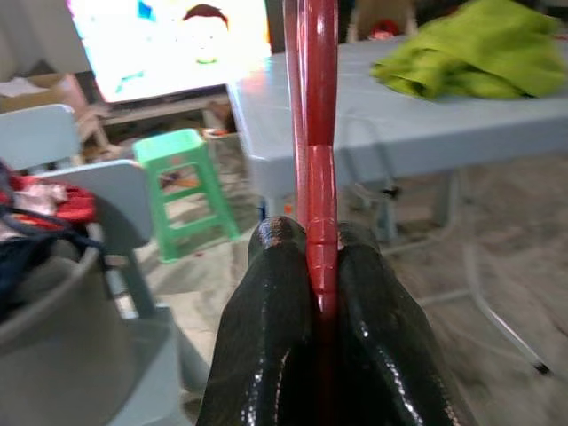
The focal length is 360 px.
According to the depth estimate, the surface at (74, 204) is 23.9 in from the camera.
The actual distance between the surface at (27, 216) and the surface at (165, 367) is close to 14.8 in.
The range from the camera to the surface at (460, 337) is 38.9 in.
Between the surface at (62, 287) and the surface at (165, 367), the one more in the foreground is the surface at (62, 287).
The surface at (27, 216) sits 21.2 in from the camera.
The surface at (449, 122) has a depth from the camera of 14.6 in.
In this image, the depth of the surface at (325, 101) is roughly 3.3 in.
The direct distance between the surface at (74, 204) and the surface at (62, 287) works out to 7.3 in.
